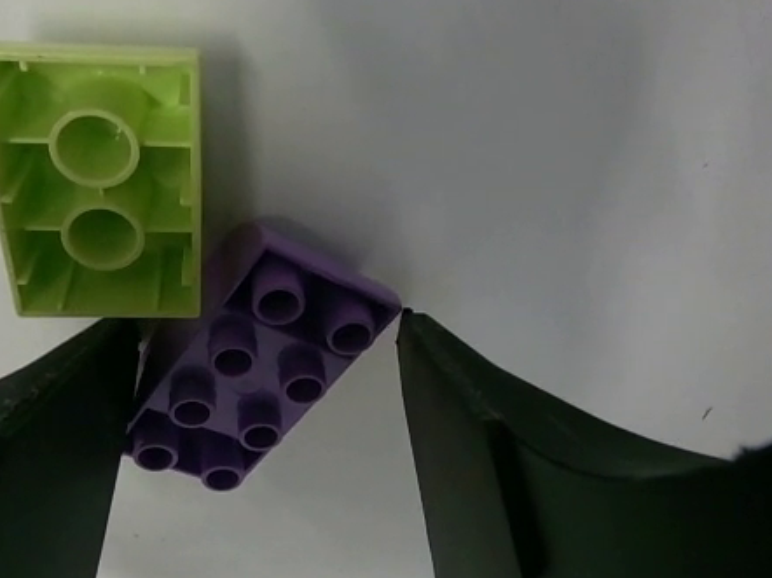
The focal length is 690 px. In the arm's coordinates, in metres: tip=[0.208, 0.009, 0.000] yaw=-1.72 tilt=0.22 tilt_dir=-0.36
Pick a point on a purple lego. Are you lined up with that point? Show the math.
Purple lego: at (233, 374)
Going straight down, the gripper lands at: (265, 328)
Gap right in the picture ≈ -0.006 m
Gap up in the picture ≈ 0.007 m (measured in the arm's xy plane; from this camera angle, the point appears below the landing spot)
Picture right, in the arm's axes = (cos(yaw), sin(yaw)) = (cos(-1.72), sin(-1.72)) = (-0.149, -0.989)
Picture up, in the arm's axes = (-sin(yaw), cos(yaw)) = (0.989, -0.149)
Move = gap right · picture right + gap up · picture up = -0.006 · (-0.149, -0.989) + 0.007 · (0.989, -0.149) = (0.008, 0.005) m
New position = tip + move = (0.208, 0.009) + (0.008, 0.005) = (0.216, 0.014) m
Length of the move = √(0.008² + 0.005²) = 0.009 m
Lined up (within 0.02 m)? 0.009 < 0.02, so yes
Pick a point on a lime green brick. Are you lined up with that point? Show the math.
Lime green brick: at (89, 130)
Going straight down, the gripper lands at: (265, 328)
Gap right in the picture ≈ -0.026 m
Gap up in the picture ≈ 0.054 m
Picture right, in the arm's axes = (cos(yaw), sin(yaw)) = (cos(-1.72), sin(-1.72)) = (-0.149, -0.989)
Picture up, in the arm's axes = (-sin(yaw), cos(yaw)) = (0.989, -0.149)
Move = gap right · picture right + gap up · picture up = -0.026 · (-0.149, -0.989) + 0.054 · (0.989, -0.149) = (0.057, 0.018) m
New position = tip + move = (0.208, 0.009) + (0.057, 0.018) = (0.265, 0.027) m
Length of the move = √(0.057² + 0.018²) = 0.060 m
Lined up (within 0.02 m)? 0.060 ≥ 0.02, so no
